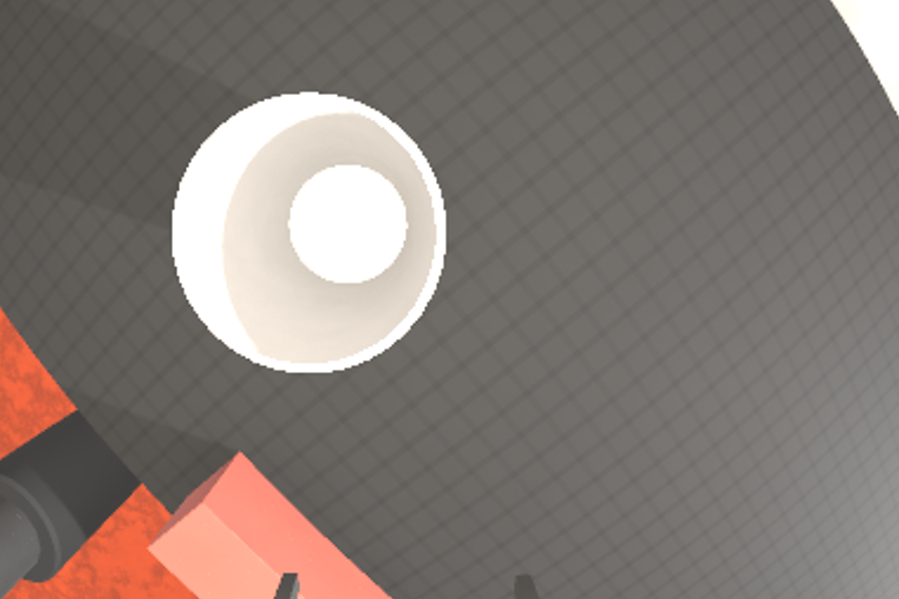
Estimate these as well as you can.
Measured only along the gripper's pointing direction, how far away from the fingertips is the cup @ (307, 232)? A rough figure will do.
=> 0.14 m
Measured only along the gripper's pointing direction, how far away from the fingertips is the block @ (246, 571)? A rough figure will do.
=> 0.08 m
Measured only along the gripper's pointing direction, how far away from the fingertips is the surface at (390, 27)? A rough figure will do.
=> 0.14 m
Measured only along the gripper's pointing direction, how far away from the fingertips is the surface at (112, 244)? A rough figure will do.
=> 0.15 m
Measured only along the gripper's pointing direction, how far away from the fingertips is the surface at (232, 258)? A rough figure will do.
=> 0.07 m
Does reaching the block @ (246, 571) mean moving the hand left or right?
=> left
